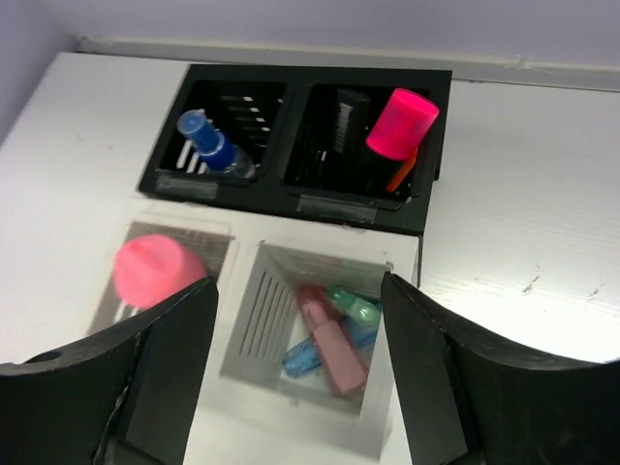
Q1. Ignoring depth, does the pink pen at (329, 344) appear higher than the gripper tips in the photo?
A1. No.

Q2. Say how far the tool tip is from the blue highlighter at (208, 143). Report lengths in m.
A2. It measures 0.132 meters.

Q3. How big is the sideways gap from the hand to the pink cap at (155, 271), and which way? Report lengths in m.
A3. Should be 0.075 meters left.

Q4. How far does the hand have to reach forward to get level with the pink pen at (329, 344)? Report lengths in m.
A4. Roughly 0.031 meters.

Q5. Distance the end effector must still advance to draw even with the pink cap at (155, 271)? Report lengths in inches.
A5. 1.2 inches ahead.

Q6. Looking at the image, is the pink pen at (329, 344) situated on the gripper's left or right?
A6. Looks like right.

